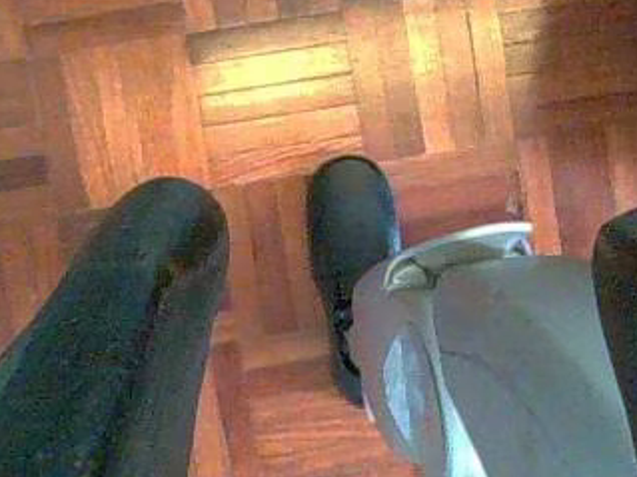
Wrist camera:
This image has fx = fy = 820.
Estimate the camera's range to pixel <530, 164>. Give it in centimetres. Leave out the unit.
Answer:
65.2
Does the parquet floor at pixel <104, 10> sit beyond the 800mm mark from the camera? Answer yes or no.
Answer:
no
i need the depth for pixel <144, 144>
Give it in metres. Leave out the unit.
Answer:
0.641
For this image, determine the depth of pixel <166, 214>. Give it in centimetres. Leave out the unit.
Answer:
9.2
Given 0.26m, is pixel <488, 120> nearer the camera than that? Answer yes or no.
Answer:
no
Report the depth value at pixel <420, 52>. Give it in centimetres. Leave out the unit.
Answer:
63.7
